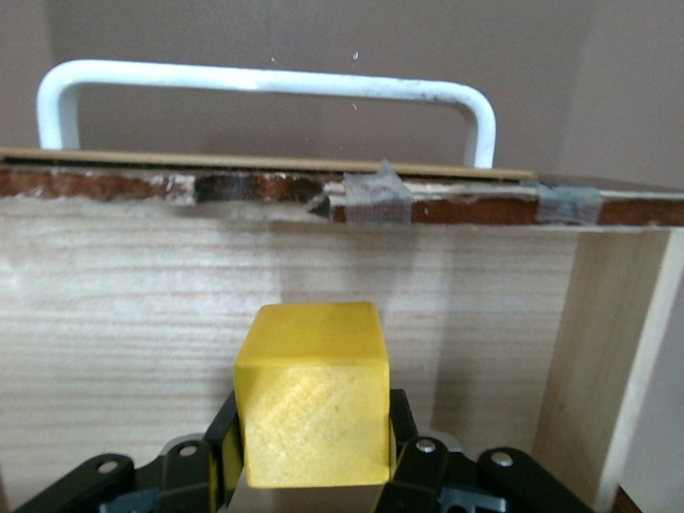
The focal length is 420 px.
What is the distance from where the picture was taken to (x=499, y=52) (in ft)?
0.93

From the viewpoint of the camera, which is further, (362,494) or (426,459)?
(362,494)

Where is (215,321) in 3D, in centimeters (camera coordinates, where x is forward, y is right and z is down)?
(19.7, -6.2, 3.0)

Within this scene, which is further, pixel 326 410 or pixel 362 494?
pixel 362 494

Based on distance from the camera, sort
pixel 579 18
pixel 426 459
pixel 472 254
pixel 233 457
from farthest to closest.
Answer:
pixel 579 18
pixel 472 254
pixel 233 457
pixel 426 459

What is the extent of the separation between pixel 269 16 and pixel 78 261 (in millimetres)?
189

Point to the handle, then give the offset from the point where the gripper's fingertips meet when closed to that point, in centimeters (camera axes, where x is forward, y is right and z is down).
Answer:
[267,81], offset (-1.8, -1.6, -12.2)

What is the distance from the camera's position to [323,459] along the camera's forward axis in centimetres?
13.8

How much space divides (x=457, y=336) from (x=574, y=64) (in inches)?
8.69

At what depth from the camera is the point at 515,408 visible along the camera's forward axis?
22.9 centimetres

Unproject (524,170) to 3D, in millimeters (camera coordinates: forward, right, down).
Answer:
(314, 137, -67)

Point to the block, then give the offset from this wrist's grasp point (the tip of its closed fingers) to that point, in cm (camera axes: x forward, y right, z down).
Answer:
(311, 394), offset (-3.1, 0.0, -1.6)

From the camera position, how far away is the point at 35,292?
7.36 inches

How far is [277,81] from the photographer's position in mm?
146

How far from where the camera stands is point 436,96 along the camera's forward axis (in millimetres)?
150

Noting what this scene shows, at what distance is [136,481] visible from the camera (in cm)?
10.8

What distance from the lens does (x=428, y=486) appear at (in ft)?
0.30

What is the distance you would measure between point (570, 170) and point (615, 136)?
4.0cm

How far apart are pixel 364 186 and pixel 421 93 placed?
51 mm
